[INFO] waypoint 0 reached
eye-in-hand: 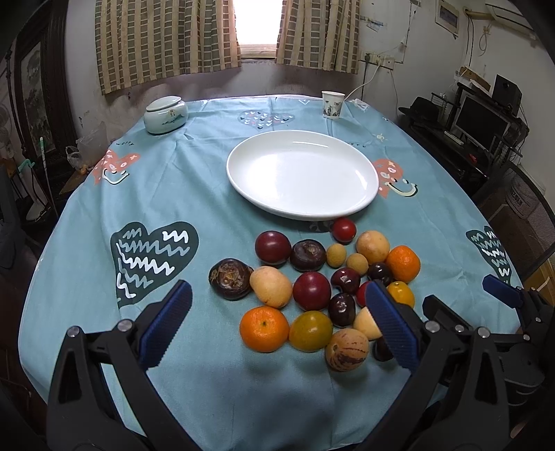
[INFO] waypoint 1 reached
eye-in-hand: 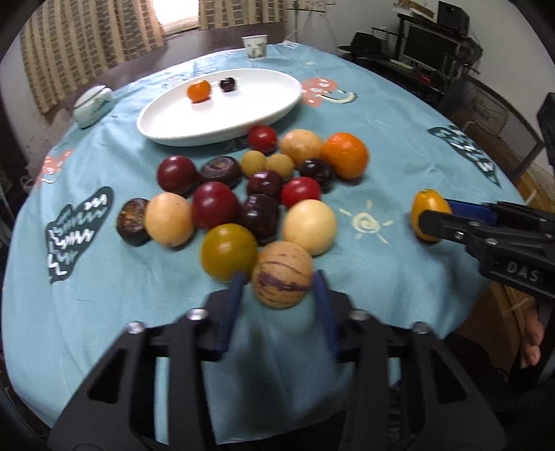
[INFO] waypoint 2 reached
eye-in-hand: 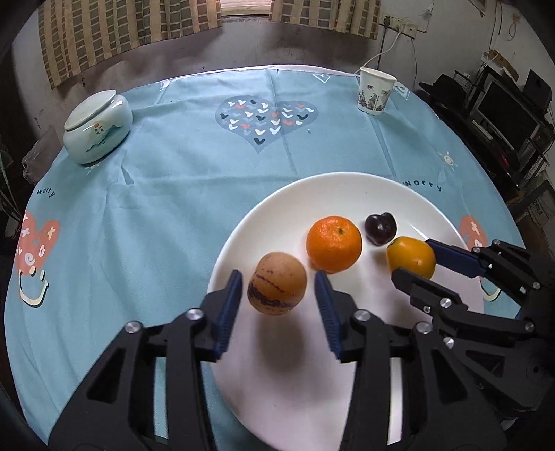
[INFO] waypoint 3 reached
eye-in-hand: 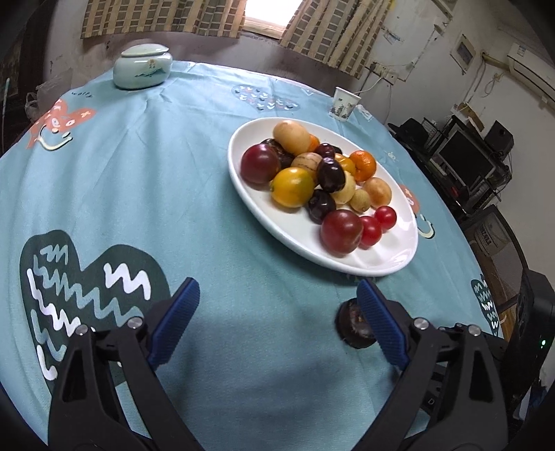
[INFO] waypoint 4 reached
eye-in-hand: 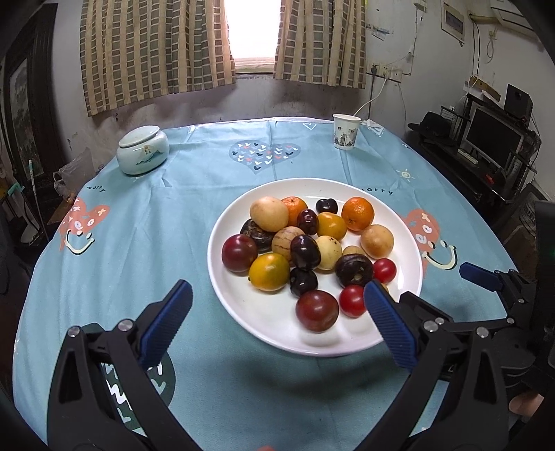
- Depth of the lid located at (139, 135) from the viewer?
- 382 mm
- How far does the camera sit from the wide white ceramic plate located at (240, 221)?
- 277 mm
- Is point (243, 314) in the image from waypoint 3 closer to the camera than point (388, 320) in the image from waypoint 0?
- nope
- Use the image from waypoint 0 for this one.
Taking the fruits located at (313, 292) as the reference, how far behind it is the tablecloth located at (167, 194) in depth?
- 133 mm
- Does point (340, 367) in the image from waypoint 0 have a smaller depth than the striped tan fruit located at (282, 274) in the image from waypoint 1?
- nope
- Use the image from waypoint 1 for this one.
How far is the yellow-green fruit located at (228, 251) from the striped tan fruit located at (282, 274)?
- 37 mm
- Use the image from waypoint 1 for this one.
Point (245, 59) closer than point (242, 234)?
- nope
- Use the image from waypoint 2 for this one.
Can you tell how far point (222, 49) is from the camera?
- 679 mm
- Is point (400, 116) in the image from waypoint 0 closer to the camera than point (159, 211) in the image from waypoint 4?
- nope
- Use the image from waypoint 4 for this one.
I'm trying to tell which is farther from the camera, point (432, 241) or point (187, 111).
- point (187, 111)
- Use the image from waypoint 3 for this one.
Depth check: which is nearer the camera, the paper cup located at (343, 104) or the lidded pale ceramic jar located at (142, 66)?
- the lidded pale ceramic jar
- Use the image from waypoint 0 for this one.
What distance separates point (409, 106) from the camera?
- 1153 mm
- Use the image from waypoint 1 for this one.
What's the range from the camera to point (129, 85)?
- 514 mm
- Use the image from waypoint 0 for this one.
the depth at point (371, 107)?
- 699 mm
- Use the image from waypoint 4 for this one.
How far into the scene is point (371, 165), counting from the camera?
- 441 mm
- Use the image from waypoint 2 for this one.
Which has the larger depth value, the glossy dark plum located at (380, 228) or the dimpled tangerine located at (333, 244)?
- the glossy dark plum
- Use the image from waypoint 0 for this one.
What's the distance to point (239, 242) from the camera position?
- 268 mm
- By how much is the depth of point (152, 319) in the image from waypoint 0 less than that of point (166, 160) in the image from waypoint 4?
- 384 mm
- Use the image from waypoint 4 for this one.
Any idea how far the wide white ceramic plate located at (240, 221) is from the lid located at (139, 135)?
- 345 mm
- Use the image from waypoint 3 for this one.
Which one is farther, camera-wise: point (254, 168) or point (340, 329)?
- point (254, 168)
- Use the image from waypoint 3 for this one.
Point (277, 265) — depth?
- 175 mm
